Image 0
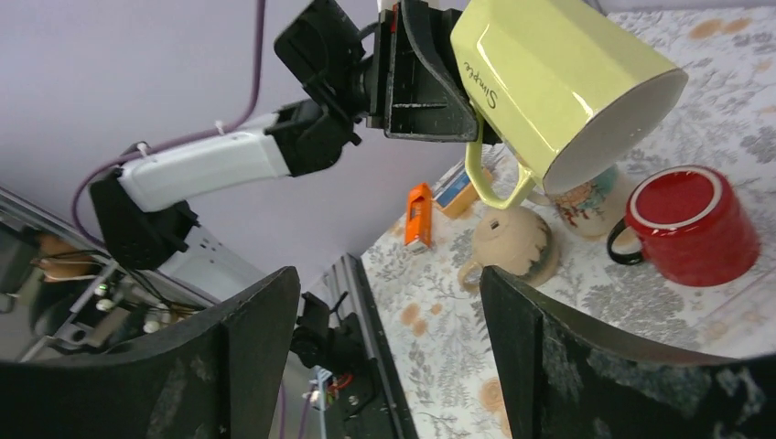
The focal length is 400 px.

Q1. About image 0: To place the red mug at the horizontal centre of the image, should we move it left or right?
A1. Left.

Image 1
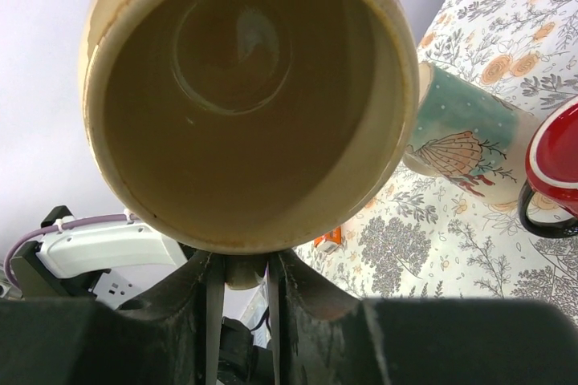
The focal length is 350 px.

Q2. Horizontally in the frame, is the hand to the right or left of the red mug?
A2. Left.

